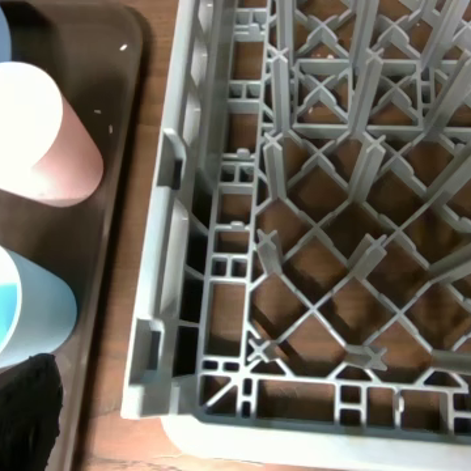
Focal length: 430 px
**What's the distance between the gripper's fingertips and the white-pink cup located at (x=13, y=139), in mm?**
It measures 254mm.

